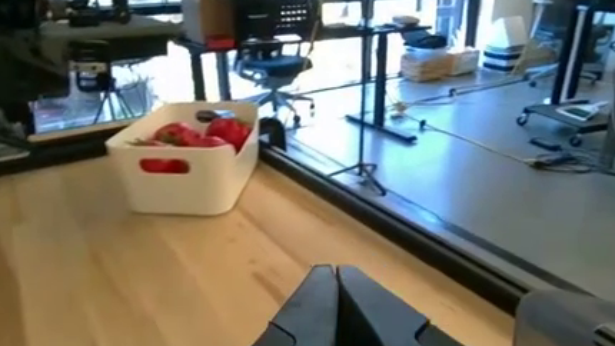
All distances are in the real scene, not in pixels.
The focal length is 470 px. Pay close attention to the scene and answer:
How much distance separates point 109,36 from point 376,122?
2.759 meters

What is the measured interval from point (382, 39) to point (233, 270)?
3.051m

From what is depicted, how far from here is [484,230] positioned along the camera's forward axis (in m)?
2.196

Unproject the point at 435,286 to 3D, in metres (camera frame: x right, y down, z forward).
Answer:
(0.107, 0.096, 0.386)

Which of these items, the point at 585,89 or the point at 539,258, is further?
the point at 585,89

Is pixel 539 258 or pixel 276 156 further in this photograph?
pixel 539 258

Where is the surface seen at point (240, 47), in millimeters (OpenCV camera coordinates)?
(-349, -649, 2462)

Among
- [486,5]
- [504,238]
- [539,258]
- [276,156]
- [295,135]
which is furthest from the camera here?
[486,5]

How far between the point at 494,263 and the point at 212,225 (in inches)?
11.01

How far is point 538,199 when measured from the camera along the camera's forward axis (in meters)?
2.500

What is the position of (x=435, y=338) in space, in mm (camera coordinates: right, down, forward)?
(19, 25, 68)

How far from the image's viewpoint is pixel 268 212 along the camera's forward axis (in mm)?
518

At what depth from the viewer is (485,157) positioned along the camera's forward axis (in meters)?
3.044

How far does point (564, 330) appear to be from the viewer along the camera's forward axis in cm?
23.0

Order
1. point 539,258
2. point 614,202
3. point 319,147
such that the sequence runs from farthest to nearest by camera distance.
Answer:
1. point 319,147
2. point 614,202
3. point 539,258

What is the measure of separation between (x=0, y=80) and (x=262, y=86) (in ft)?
11.071

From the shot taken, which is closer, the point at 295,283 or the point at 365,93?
the point at 295,283

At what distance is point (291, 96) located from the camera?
13.015ft

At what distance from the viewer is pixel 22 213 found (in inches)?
20.57

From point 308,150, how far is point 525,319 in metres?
2.968

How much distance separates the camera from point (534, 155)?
305.2 centimetres

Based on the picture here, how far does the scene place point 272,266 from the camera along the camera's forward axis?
41.7 centimetres

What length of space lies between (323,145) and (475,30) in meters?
2.634
